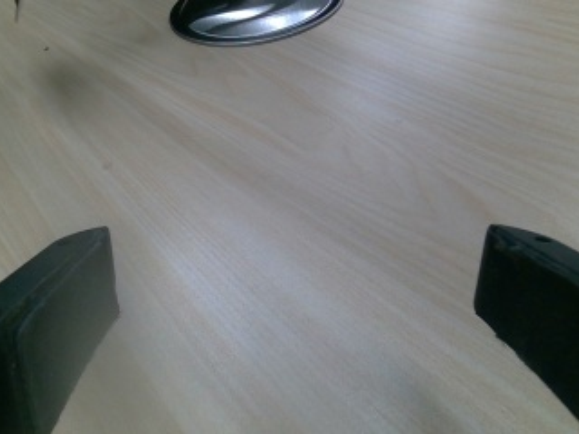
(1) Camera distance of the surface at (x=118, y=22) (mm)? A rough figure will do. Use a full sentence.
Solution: The picture puts the surface at (x=118, y=22) at a depth of 336 millimetres.
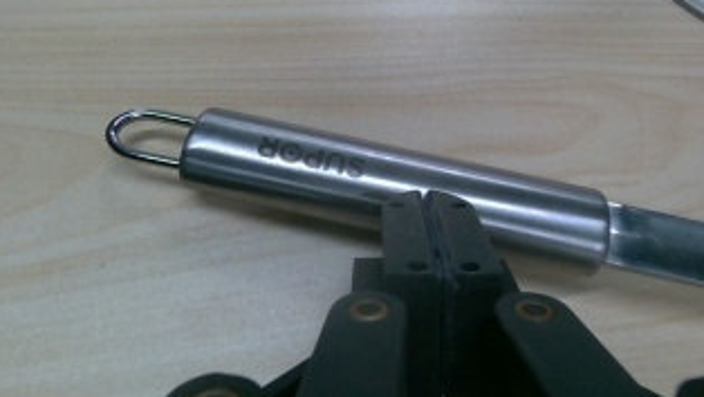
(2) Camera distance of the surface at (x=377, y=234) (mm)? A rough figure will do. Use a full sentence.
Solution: The picture puts the surface at (x=377, y=234) at a depth of 118 millimetres.
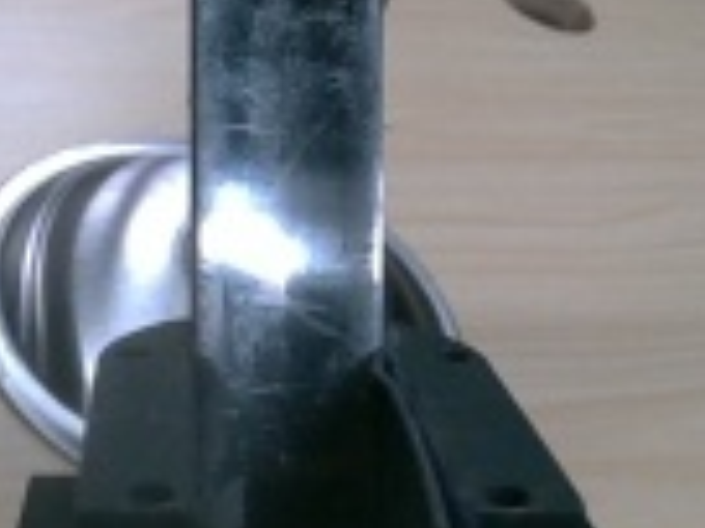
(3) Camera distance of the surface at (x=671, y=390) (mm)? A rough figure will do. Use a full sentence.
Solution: The picture puts the surface at (x=671, y=390) at a depth of 375 millimetres.
